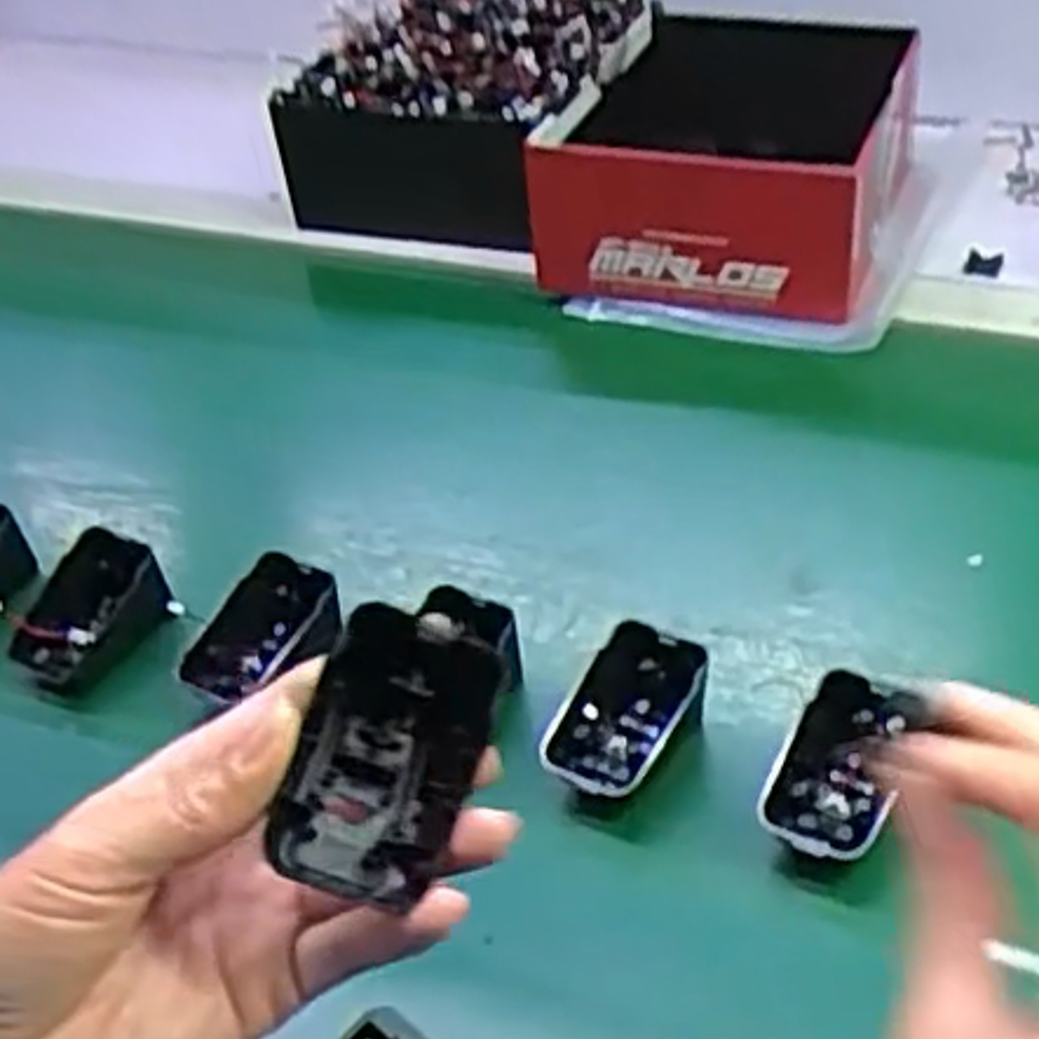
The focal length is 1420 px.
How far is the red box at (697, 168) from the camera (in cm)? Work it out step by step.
Edges: (524, 163), (911, 163)
Actual size ≈ 23.2 cm
Size in pixels = 911 - 524 = 387 px
Distance from the camera = focal length * actual size / size in pixels = 1420 * 23.2 / 387 = 85.1 cm
